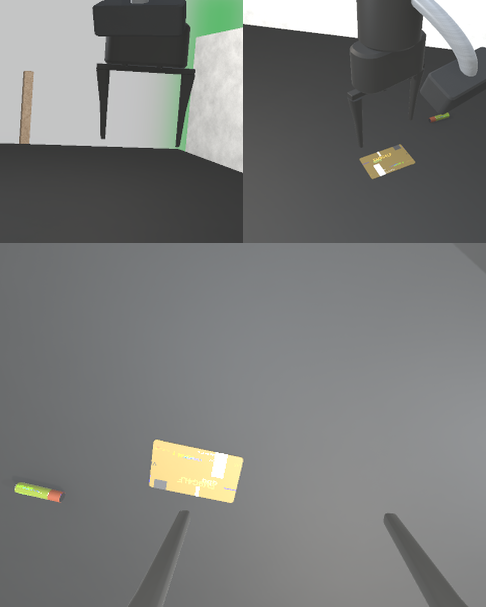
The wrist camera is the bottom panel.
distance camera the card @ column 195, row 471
It's roughly 30.4cm from the lens.
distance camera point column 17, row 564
It's roughly 37.0cm from the lens.
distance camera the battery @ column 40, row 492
It's roughly 31.4cm from the lens.
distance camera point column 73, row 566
It's roughly 36.6cm from the lens.
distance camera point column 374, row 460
It's roughly 28.8cm from the lens.
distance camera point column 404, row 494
It's roughly 30.1cm from the lens.
